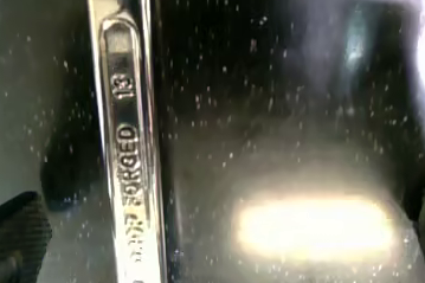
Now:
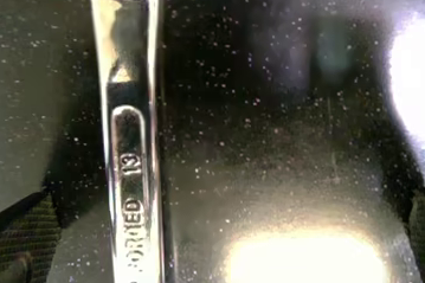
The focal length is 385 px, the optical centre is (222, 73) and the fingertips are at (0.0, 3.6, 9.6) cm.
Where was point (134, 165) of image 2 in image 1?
[127, 87]
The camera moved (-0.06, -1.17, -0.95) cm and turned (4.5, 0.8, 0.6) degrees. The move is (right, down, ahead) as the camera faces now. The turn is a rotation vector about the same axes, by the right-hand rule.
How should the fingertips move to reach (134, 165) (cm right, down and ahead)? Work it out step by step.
Match in image 1: (127, 87)
Lens distortion: small
With the camera's turn undone = (127, 87) rotated by (-4.5, -0.8, -0.6) degrees = (121, 119)
Disparity in y = 119 − 165 = -46 px
Pixels from centre = 119 − 73 = 46 px
Depth = (focal length × move down − pixels from centre × move ahead) / disparity = (385 × (-1.17) − 46 × (-0.95)) / (-46) = (-450.45 − (-43.7)) / (-46) = -406.75 / (-46) = 8.8 cm
Right of the camera = (x − centre x) × depth / focal length = (134 − 222) × 8.8 / 385 = -2.0 cm
Down from the camera = (y − centre y) × depth / focal length = (165 − 73) × 8.8 / 385 = 2.1 cm
From the fingertips = (right, down, depth) − fingertips = (-2.0, 2.1, 8.8) − (0.0, 3.6, 9.6) = (-2.0, -1.5, -0.8) cm
Between the fingers? maybe
